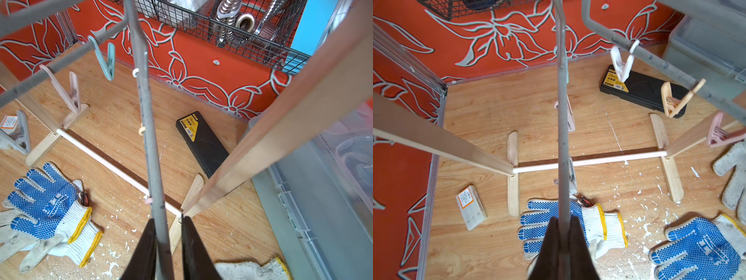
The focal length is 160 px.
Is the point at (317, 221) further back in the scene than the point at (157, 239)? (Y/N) Y
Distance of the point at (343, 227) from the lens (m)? 0.289
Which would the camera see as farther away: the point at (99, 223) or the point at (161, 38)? point at (161, 38)
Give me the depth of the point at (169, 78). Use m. 0.599
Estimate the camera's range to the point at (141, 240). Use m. 0.073
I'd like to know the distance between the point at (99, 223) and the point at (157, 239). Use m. 0.373
